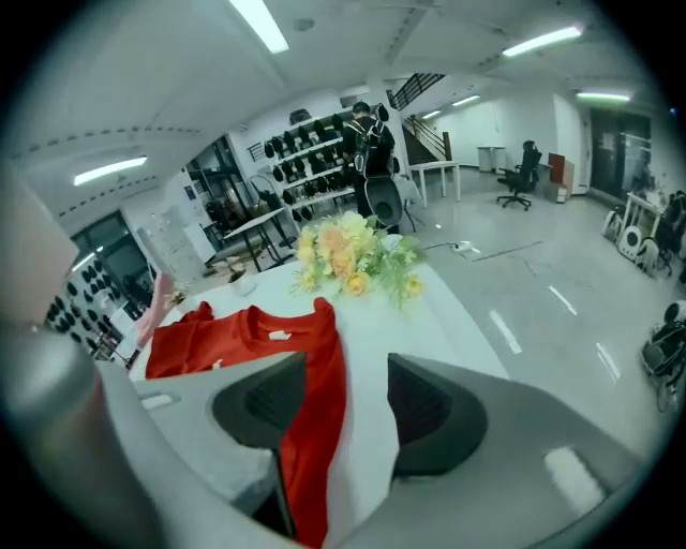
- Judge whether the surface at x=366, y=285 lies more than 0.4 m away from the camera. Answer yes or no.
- No.
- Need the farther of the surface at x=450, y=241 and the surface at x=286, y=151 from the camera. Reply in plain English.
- The surface at x=286, y=151 is the more distant one.
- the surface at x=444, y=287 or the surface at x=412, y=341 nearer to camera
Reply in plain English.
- The surface at x=412, y=341 is in front.
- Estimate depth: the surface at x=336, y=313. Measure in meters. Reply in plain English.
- Maybe 0.220 m.
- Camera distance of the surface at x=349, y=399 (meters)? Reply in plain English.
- The depth is 0.130 m.
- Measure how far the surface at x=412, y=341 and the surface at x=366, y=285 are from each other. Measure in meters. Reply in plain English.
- My estimate is 0.095 m.
